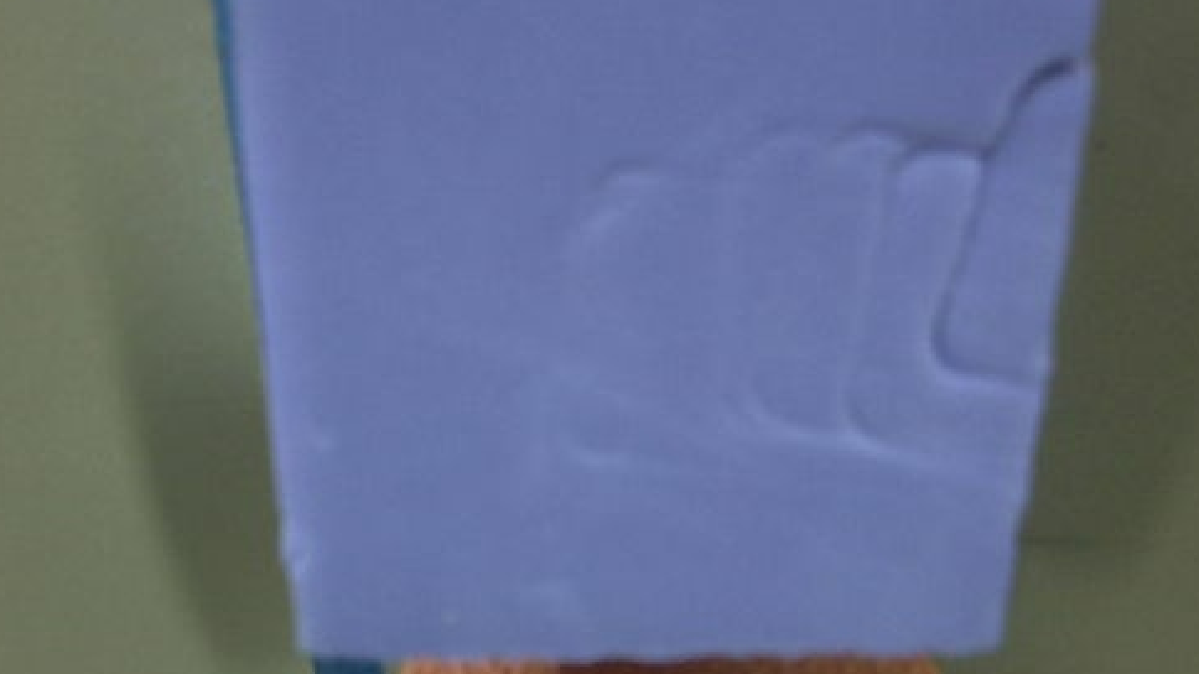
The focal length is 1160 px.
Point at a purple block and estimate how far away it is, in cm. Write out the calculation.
Location: (662, 209)
Opposite edges: (258, 278), (1059, 278)
Size in pixels = 1059 - 258 = 801 px
Actual size ≈ 5.9 cm
Distance = focal length · actual size / size in pixels = 1160 · 5.9 / 801 = 8.5 cm
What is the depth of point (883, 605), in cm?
9.3
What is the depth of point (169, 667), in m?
0.164
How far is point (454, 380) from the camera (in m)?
0.087
